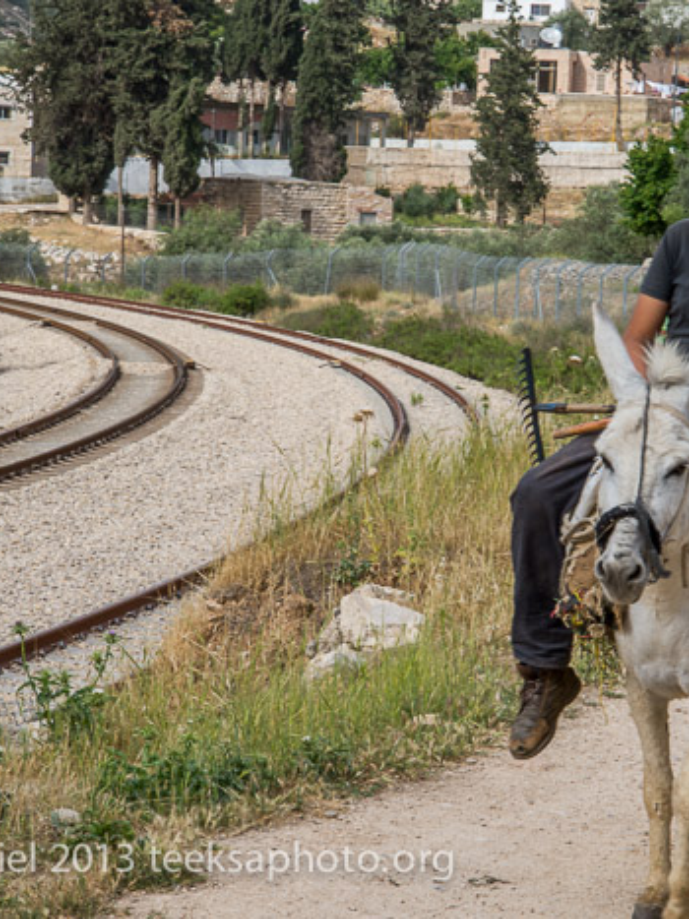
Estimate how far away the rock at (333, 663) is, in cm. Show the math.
Edges: (304, 673), (362, 655)
Physical size ≈ 36.0 cm
Apparent size = √((362 - 304)² + (673 - 655)²) = 61 px
Focal length ≈ 1430 px
Distance = focal length × physical size / apparent size = 1430 × 36.0 / 61 = 843.9 cm
